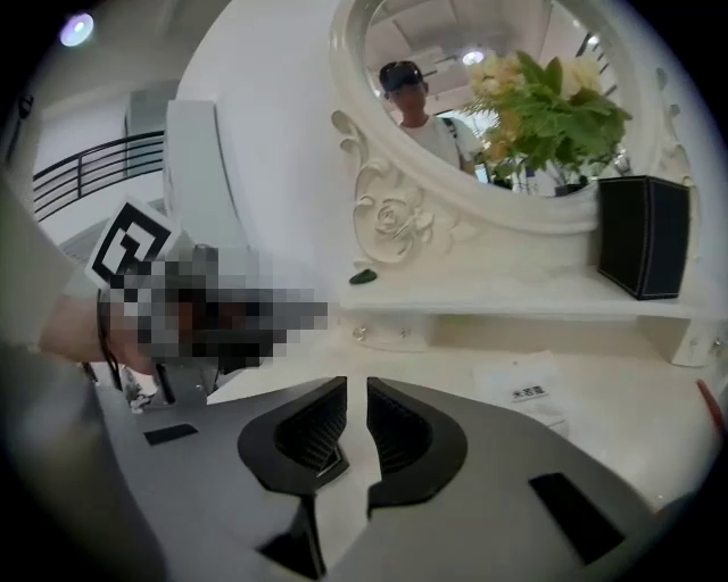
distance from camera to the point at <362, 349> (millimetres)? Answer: 277mm
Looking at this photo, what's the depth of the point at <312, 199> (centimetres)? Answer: 38.5cm
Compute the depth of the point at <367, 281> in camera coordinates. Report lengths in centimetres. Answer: 30.4cm
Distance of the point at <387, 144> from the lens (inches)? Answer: 8.4in
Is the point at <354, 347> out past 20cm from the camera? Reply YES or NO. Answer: YES
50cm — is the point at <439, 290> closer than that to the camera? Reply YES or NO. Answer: YES
